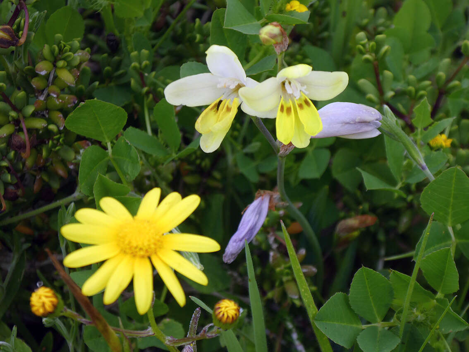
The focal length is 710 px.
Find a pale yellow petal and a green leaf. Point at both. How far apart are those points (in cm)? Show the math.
Pale yellow petal: pixel (91, 254), depth ≈ 16.2 cm
Green leaf: pixel (97, 120), depth ≈ 19.7 cm
Difference in the image plane ≈ 3.4 cm
Depth difference = 19.7 − 16.2 = 3.5 cm
Straight-line distance = √(difference in the image plane² + depth difference²) = √(3.4² + 3.5²) = 4.9 cm
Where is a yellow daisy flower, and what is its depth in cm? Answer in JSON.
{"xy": [136, 247], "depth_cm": 16.6}
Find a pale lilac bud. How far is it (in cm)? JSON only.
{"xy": [349, 121], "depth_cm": 19.1}
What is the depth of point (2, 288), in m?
0.215
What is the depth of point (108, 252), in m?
0.164
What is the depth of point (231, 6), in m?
0.193
